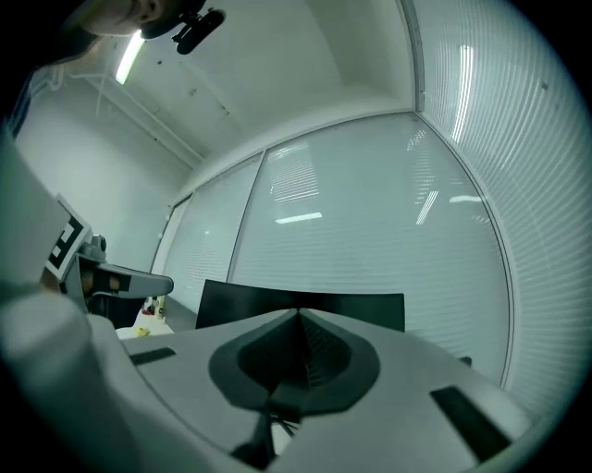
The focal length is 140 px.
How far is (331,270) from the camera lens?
0.465 meters

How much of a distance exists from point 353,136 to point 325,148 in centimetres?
18.3

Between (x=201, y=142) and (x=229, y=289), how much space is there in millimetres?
2775

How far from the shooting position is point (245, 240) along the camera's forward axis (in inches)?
28.38

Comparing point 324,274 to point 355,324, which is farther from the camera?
point 324,274

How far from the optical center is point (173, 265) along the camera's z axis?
109.9cm

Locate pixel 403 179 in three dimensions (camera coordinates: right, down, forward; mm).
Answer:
(421, -236, 455)

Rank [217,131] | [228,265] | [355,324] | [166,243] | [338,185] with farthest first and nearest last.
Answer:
[217,131] > [166,243] > [228,265] > [338,185] > [355,324]

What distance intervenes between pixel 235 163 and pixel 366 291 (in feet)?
4.712

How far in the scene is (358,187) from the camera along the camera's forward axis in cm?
53.6

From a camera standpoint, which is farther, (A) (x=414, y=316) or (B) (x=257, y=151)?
(B) (x=257, y=151)

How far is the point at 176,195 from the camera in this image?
7.056 ft

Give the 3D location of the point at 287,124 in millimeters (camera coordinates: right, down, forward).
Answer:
(-95, -1027, 1046)

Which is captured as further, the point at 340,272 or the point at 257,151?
the point at 257,151

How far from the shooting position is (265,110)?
4.613 feet

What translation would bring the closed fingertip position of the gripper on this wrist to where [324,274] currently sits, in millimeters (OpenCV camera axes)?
(98, 72, 364)

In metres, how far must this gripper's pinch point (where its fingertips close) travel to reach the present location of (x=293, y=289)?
0.416

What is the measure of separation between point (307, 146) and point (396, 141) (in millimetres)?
525

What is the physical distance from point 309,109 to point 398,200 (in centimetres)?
122.2

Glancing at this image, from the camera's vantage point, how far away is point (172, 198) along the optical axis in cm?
210.4

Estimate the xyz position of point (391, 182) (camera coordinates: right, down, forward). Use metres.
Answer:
(0.375, -0.225, 0.477)

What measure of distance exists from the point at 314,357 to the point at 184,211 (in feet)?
6.862

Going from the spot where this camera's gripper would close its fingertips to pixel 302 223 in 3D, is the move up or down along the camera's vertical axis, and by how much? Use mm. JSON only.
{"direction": "up", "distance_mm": 120}

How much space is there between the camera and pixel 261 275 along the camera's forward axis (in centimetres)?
58.9

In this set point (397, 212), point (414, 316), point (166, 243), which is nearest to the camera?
point (414, 316)

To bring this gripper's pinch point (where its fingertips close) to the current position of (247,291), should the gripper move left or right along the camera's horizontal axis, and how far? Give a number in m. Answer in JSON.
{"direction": "left", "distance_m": 0.134}

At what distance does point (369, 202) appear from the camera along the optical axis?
0.491 meters
